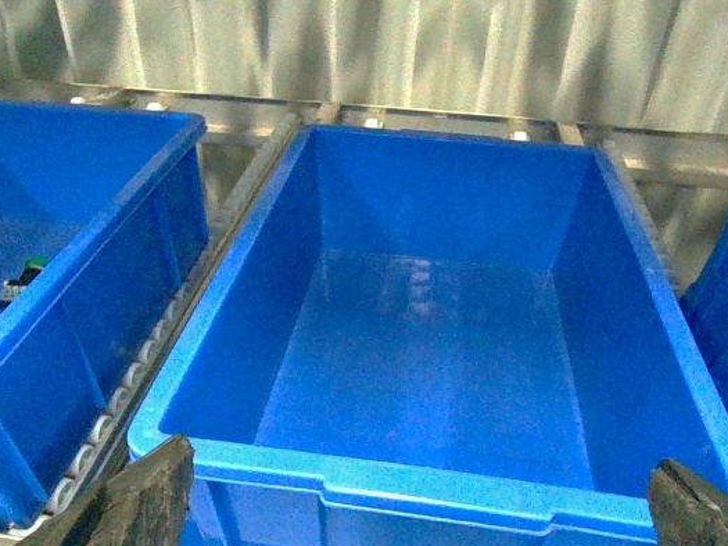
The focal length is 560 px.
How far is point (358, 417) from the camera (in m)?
0.550
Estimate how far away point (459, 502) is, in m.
0.283
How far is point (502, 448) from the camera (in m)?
0.523
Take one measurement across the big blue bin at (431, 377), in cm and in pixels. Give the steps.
Actual size ≈ 35.4 cm
Edges: (184, 330), (721, 401)
Size in the image = √((721 − 184)² + (401 − 330)²) = 542 px
